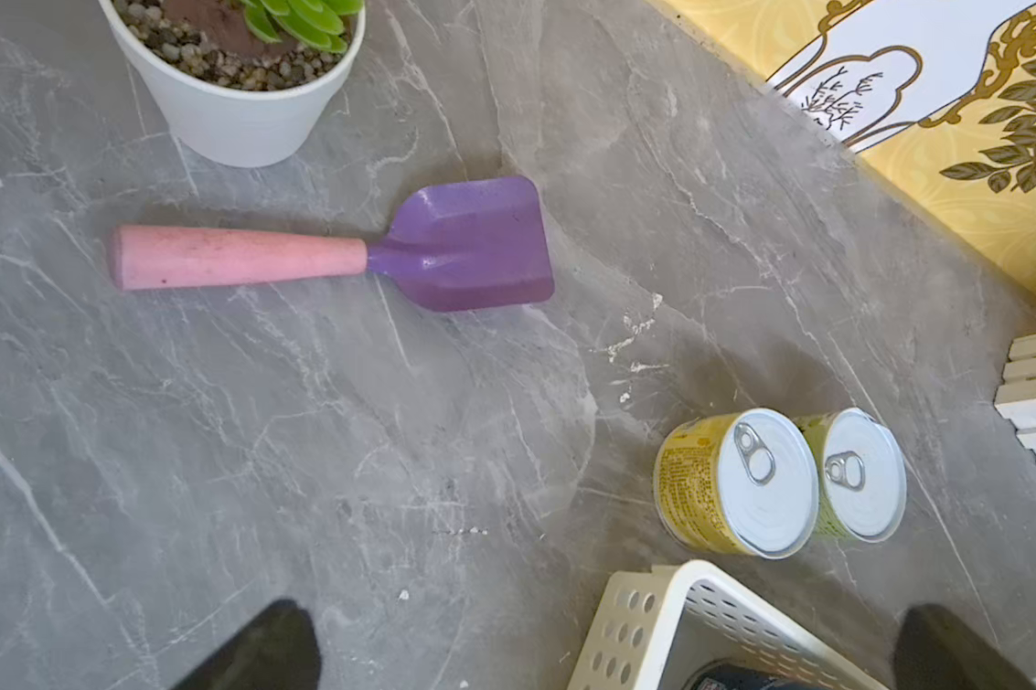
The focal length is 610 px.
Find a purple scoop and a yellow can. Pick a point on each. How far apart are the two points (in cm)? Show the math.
Purple scoop: at (460, 251), depth ≈ 33.9 cm
Yellow can: at (734, 469), depth ≈ 33.3 cm
Gap in the image plane ≈ 18.7 cm
Depth gap = 33.9 − 33.3 = 0.6 cm
Distance = √(gap in the image plane² + depth gap²) = √(18.7² + 0.6²) = 18.7 cm
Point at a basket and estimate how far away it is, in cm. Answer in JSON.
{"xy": [656, 610], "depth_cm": 27.1}
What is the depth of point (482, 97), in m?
0.387
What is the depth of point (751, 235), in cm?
47.6
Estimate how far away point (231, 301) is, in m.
0.289
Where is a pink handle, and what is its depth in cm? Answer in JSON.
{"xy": [155, 255], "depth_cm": 25.1}
